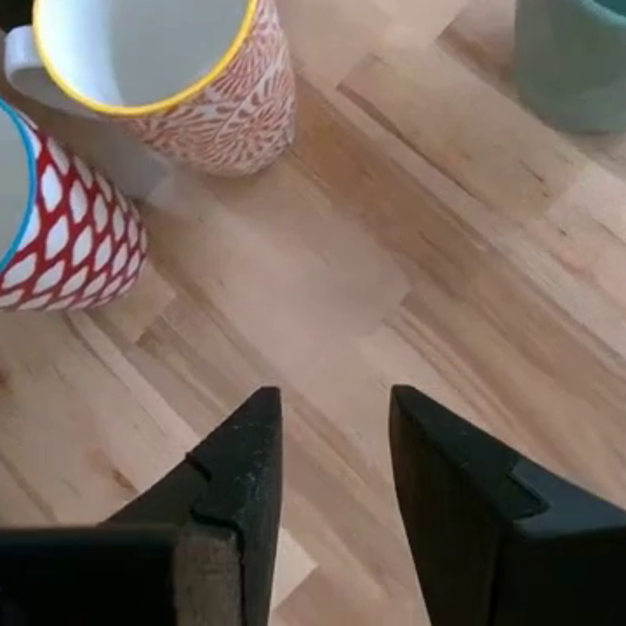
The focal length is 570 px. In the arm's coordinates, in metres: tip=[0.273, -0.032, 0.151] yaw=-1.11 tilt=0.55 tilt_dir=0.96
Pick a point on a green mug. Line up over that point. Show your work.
Green mug: at (611, 53)
Spot straight below the gripper: (409, 393)
Gap right in the image ≈ 0.073 m
Gap up in the image ≈ 0.110 m
Image right, in the arm's axes = (cos(yaw), sin(yaw)) = (cos(-1.11), sin(-1.11)) = (0.445, -0.896)
Image up, in the arm's axes = (-sin(yaw), cos(yaw)) = (0.896, 0.445)
Move = gap right × image right + gap up × image up = 0.073 × (0.445, -0.896) + 0.110 × (0.896, 0.445) = (0.131, -0.016) m
New position = tip + move = (0.273, -0.032) + (0.131, -0.016) = (0.404, -0.048) m
Distance to move = √(0.131² + (-0.016)²) = 0.132 m
Lined up already (within 0.02 m)? 0.132 ≥ 0.02, so no
